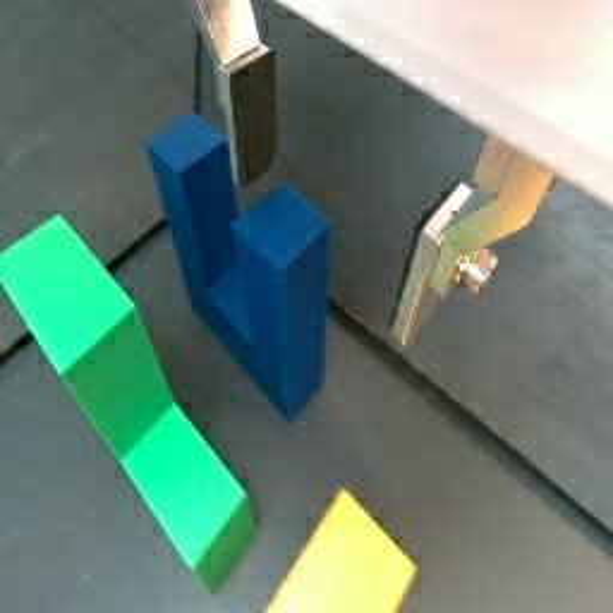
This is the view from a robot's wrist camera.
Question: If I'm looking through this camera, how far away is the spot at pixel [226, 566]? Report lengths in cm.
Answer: 18 centimeters

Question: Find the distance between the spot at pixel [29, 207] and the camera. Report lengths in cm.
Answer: 25 centimeters

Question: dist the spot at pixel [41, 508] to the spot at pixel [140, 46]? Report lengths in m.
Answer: 0.25 meters

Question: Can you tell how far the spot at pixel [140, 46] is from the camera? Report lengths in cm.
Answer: 29 centimeters

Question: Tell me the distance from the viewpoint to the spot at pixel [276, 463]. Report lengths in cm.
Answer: 21 centimeters

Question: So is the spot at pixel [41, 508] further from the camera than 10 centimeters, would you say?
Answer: Yes

